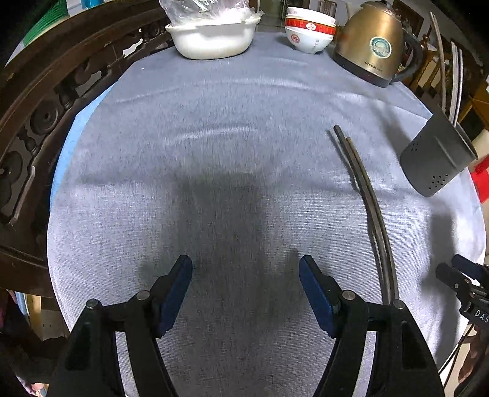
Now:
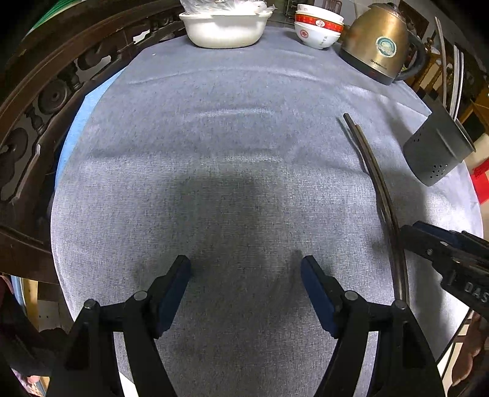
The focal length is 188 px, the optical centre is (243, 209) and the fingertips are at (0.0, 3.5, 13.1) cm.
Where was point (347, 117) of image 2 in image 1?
[338, 129]
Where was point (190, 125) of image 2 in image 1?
[172, 148]
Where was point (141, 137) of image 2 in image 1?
[125, 163]
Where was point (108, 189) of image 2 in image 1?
[96, 217]
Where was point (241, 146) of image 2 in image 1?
[220, 171]
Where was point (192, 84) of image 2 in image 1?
[177, 102]
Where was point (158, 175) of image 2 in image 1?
[140, 204]
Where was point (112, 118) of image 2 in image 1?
[100, 141]
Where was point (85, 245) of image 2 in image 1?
[79, 270]
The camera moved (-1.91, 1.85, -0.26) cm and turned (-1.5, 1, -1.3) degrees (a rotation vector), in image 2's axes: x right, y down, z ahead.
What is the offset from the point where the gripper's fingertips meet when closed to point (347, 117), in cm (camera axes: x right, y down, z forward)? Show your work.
Same point in image 1: (338, 129)
Lens distortion: too large to triangulate
Estimated depth ≈ 17.8 cm
Right of the camera ≈ 12.3 cm
Down from the camera ≈ -11.0 cm
From the fingertips = (right, down, depth) - fingertips = (12.3, -11.0, 17.8) - (0.0, 3.5, 13.1) = (12.3, -14.5, 4.7) cm
Is that point where the fingertips would close? no
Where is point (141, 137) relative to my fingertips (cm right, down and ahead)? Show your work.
Same point in image 1: (125, 163)
Lens distortion: too large to triangulate
Estimated depth ≈ 16.0 cm
Right of the camera ≈ -10.4 cm
Down from the camera ≈ -7.3 cm
From the fingertips = (right, down, depth) - fingertips = (-10.4, -7.3, 16.0) - (0.0, 3.5, 13.1) = (-10.4, -10.8, 2.9) cm
Is that point where the fingertips would close? no
